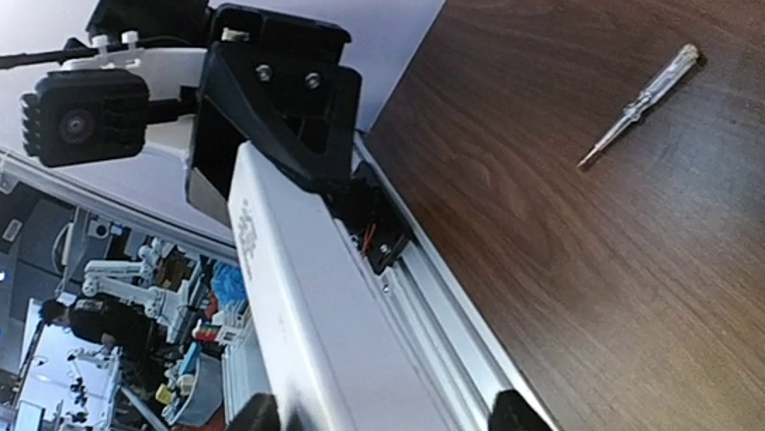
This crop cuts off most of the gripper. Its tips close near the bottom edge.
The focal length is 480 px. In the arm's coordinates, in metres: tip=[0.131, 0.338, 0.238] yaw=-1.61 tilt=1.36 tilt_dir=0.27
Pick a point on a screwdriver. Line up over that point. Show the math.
Screwdriver: pixel (688, 55)
Spot straight below the gripper: (385, 417)
Error right in the picture ≈ 0.085 m
Error up in the picture ≈ 0.230 m
Picture right, in the arm's axes = (cos(yaw), sin(yaw)) = (cos(-1.61), sin(-1.61)) = (-0.039, -0.999)
Picture up, in the arm's axes = (-sin(yaw), cos(yaw)) = (0.999, -0.039)
Move = error right · picture right + error up · picture up = 0.085 · (-0.039, -0.999) + 0.230 · (0.999, -0.039) = (0.226, -0.094) m
Target = tip + move = (0.131, 0.338) + (0.226, -0.094) = (0.357, 0.244) m
Length of the move = √(0.226² + (-0.094)²) = 0.245 m
Lined up before moving (within 0.02 m)? 0.245 ≥ 0.02, so no
